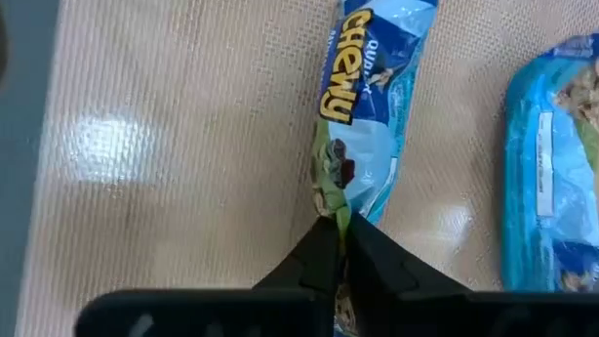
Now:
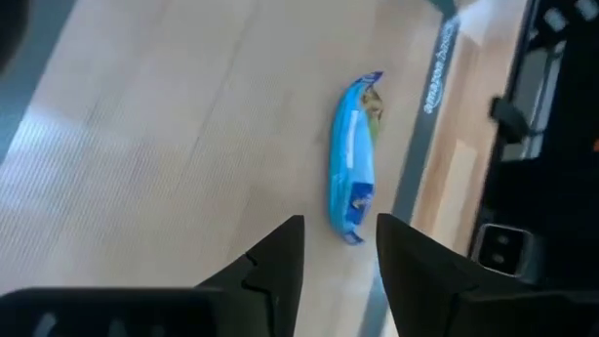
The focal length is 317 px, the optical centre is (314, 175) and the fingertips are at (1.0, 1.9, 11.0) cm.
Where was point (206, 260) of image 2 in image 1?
out of view
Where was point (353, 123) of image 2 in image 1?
[546, 135]
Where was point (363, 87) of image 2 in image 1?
[570, 70]
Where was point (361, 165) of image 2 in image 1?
[573, 212]
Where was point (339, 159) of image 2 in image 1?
[521, 199]
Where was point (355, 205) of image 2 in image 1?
[570, 286]
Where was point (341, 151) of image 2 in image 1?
[526, 186]
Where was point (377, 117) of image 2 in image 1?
[594, 119]
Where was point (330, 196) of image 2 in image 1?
[508, 266]
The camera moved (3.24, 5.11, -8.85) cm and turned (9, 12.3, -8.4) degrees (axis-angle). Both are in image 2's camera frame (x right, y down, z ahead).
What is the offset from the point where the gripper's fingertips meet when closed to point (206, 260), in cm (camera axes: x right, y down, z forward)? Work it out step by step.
Match in image 1: out of view, so can't triangulate
Depth ≈ 19.7 cm
Right of the camera = (x - centre x) × depth / focal length = (206 - 314) × 19.7 / 317 = -6.7 cm
Down from the camera = (y - centre y) × depth / focal length = (260 - 175) × 19.7 / 317 = 5.3 cm
From the fingertips = (right, down, depth) - fingertips = (-6.7, 5.3, 19.7) - (1.0, 1.9, 11.0) = (-7.7, 3.4, 8.7) cm
Would the fingertips close on that exact spot? no
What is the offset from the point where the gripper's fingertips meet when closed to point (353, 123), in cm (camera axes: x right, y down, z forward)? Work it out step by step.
Match in image 1: (546, 135)
Lens distortion: small
With the camera's turn undone = (546, 135) rotated by (-9, -12.3, 8.4) degrees = (454, 212)
Parallax in x = 454 - 353 = 101 px
Pixels from centre = 454 - 314 = 140 px
Depth = (focal length × move right - pixels from centre × move ahead) / parallax = (317 × 3.24 - 140 × (-8.85)) / 101 = (1027.08 - (-1239)) / 101 = 2266.08 / 101 = 22.4 cm
Right of the camera = (x - centre x) × depth / focal length = (353 - 314) × 22.4 / 317 = 2.8 cm
Down from the camera = (y - centre y) × depth / focal length = (123 - 175) × 22.4 / 317 = -3.7 cm
From the fingertips = (right, down, depth) - fingertips = (2.8, -3.7, 22.4) - (1.0, 1.9, 11.0) = (1.8, -5.6, 11.4) cm
Would the fingertips close on that exact spot? no
